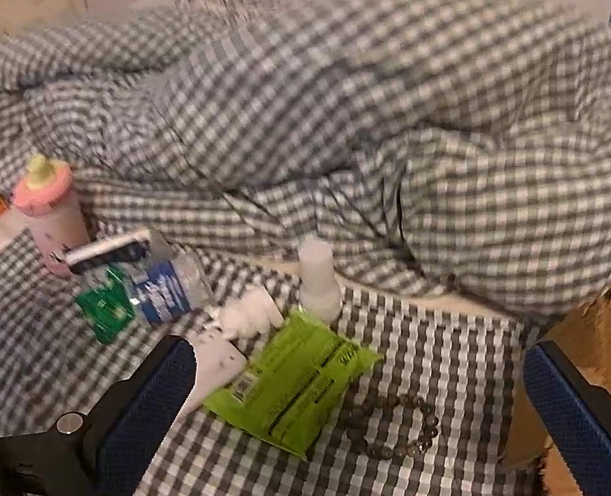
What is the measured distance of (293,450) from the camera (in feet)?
0.969

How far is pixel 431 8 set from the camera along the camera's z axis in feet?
0.975

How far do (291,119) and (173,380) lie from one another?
311 mm

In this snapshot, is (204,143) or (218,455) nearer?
(218,455)

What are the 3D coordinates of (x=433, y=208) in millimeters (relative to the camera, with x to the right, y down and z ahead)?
(123, -38, 368)

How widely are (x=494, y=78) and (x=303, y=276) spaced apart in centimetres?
26.1

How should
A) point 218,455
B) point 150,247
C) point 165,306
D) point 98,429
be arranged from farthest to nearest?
point 150,247, point 165,306, point 218,455, point 98,429

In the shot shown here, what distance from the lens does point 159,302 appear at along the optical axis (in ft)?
1.278

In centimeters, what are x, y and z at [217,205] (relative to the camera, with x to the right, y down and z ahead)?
(-11.1, -5.3, 48.8)

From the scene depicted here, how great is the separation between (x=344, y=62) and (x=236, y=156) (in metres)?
0.149

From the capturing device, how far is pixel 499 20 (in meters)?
0.293

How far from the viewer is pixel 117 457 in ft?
0.231

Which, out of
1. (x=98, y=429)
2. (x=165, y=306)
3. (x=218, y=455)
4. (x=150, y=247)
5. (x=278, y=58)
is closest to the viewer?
(x=98, y=429)

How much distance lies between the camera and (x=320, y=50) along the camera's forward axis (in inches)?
12.72

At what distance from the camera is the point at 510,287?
353 millimetres

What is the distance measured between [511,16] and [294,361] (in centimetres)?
38.7

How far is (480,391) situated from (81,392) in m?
0.400

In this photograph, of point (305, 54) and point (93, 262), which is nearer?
point (305, 54)

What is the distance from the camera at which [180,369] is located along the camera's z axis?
105 mm

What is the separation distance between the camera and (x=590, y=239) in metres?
0.306

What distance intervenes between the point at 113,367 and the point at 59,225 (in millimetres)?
192

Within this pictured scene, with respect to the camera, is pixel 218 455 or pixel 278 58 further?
pixel 278 58

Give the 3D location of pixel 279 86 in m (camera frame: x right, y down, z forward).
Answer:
(-0.027, -0.149, 0.346)
